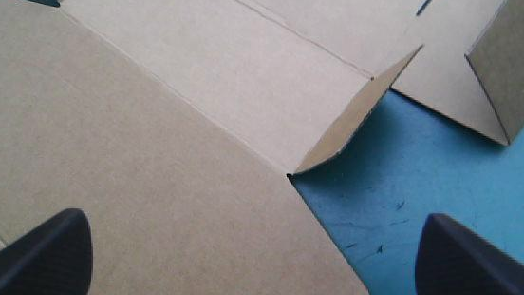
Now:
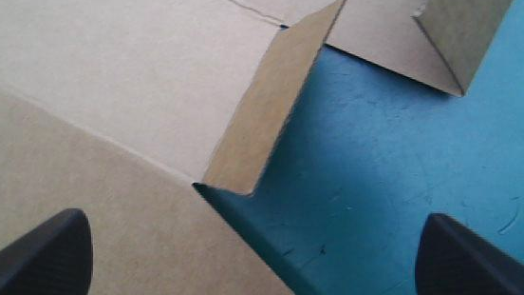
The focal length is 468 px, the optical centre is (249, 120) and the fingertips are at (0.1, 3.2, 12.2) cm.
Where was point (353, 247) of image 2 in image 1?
[406, 251]
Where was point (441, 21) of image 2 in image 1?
[486, 66]
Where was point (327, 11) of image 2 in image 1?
[403, 60]
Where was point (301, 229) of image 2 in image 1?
[365, 229]
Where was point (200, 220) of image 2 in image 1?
[288, 201]
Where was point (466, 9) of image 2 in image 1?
[507, 66]
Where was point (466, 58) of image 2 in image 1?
[510, 108]
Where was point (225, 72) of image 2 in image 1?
[324, 103]
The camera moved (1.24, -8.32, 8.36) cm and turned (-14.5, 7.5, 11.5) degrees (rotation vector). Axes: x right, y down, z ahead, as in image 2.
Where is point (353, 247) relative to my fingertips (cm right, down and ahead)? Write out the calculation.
In image 1: (406, 251)
Lens distortion: small
Corrected for the turn = (406, 251) rotated by (14.5, -7.5, -11.5) degrees = (347, 102)
Shift in y = 102 - 247 = -145 px
Pixels from centre = 102 - 120 = -18 px
Depth = (focal length · move down - pixels from centre · move ahead) / shift = (468 · (-8.32) - (-18) · 8.36) / (-145) = (-3893.76 - (-150.48)) / (-145) = -3743.28 / (-145) = 25.8 cm
Right of the camera = (x - centre x) · depth / focal length = (353 - 249) · 25.8 / 468 = 5.7 cm
Down from the camera = (y - centre y) · depth / focal length = (247 - 120) · 25.8 / 468 = 7.0 cm
Offset = (right, down, depth) - fingertips = (5.7, 7.0, 25.8) - (0.1, 3.2, 12.2) = (5.6, 3.8, 13.6) cm
Between the fingers? no
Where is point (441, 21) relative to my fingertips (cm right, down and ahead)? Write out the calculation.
In image 1: (486, 66)
Lens distortion: small
Corrected for the turn = (486, 66) rotated by (14.5, -7.5, -11.5) degrees = (400, -96)
Shift in y = -96 - 21 = -117 px
Pixels from centre = -96 - 120 = -216 px
Depth = (focal length · move down - pixels from centre · move ahead) / shift = (468 · (-8.32) - (-216) · 8.36) / (-117) = (-3893.76 - (-1805.76)) / (-117) = -2088 / (-117) = 17.8 cm
Right of the camera = (x - centre x) · depth / focal length = (441 - 249) · 17.8 / 468 = 7.3 cm
Down from the camera = (y - centre y) · depth / focal length = (21 - 120) · 17.8 / 468 = -3.8 cm
Offset = (right, down, depth) - fingertips = (7.3, -3.8, 17.8) - (0.1, 3.2, 12.2) = (7.2, -7.0, 5.6) cm
Between the fingers? no
